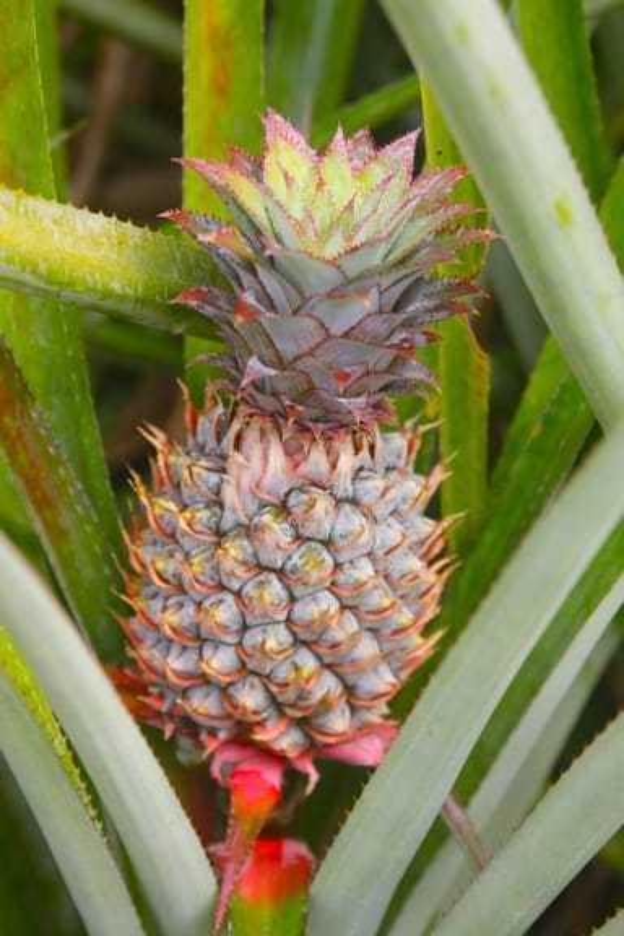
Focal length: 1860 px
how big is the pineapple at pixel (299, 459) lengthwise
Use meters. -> Roughly 0.239 meters.
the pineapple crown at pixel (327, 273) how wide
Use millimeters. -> Approximately 119 millimeters.
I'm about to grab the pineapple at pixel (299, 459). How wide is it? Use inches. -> About 4.4 inches.
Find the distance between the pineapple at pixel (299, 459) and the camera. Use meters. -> Around 0.718 meters.
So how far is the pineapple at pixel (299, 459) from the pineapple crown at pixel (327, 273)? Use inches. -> Roughly 3.0 inches in a straight line.
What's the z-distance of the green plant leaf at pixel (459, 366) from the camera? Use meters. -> The green plant leaf at pixel (459, 366) sits about 0.770 meters away.
